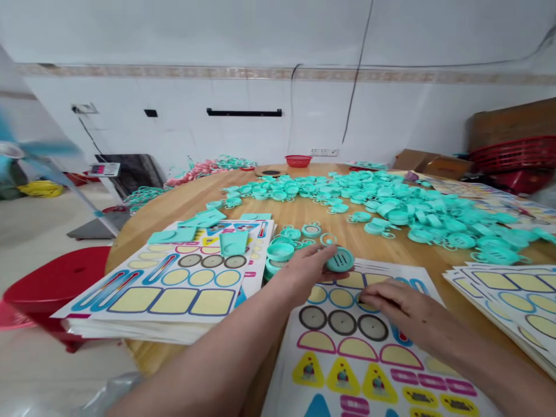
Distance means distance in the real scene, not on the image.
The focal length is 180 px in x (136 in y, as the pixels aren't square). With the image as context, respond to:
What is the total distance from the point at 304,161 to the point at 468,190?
799 millimetres

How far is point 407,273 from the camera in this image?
301 millimetres

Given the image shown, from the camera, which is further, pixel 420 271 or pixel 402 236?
pixel 402 236

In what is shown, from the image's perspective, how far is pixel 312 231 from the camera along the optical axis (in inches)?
16.75

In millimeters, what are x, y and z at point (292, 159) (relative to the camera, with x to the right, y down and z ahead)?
(89, -382, 1087)

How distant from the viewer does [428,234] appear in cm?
40.6

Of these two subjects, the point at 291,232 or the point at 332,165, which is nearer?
the point at 291,232

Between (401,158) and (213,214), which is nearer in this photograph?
(213,214)

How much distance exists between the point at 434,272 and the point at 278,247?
291 millimetres

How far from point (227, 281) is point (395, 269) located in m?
0.29

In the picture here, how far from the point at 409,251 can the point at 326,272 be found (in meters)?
0.22

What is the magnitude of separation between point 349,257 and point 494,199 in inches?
31.58

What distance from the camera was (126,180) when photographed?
1.76 meters

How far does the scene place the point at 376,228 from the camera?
0.43 metres

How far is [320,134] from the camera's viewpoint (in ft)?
4.89

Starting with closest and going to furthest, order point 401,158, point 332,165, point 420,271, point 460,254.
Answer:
point 420,271
point 460,254
point 332,165
point 401,158

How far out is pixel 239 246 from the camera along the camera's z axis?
0.35 meters

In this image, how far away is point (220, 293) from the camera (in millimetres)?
253

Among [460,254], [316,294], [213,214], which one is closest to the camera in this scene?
[316,294]

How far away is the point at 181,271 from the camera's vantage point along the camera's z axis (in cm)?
29.5

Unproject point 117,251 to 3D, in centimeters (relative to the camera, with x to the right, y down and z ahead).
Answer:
(-32.8, 11.7, 39.1)

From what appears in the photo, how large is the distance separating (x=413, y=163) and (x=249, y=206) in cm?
138.3

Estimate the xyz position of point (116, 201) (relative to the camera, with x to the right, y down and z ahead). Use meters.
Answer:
(-1.640, -0.088, 1.971)
